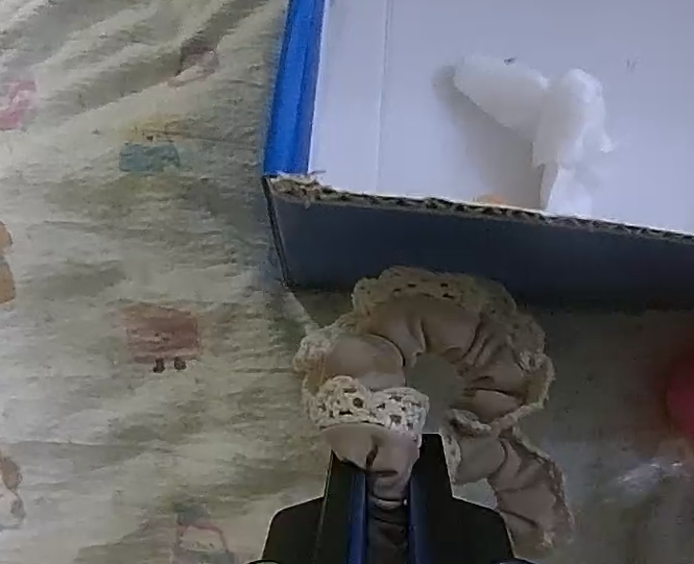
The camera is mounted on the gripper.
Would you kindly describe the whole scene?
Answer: A pale cloth with faded colourful prints covers the surface, and an open box, white inside with blue on its side, sits at the upper right with a crumpled white item in it. Dark gripper jaws at the bottom hold a ruffled beige fabric loop with cream lacy trim. Part of a red object is visible at the right edge.
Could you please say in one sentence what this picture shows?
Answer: A gripper is holding a beige, lace-edged scrunchie in front of an open box on a patterned cloth.
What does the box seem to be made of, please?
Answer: It seems to be made of corrugated cardboard.
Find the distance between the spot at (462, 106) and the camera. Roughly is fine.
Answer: 220 mm
